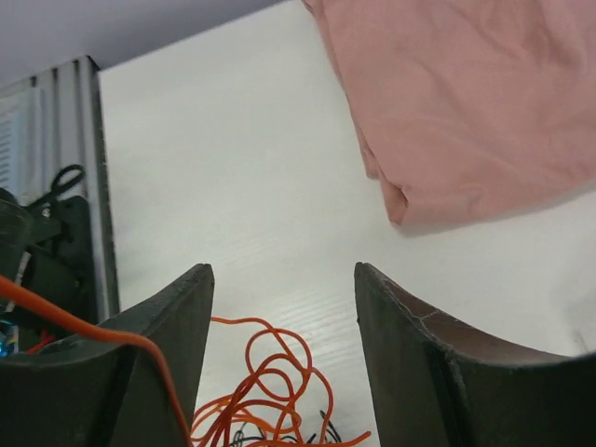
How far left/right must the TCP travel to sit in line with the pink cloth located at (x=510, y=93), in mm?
right by 195
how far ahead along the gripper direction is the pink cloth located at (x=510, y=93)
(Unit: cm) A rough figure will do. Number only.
22
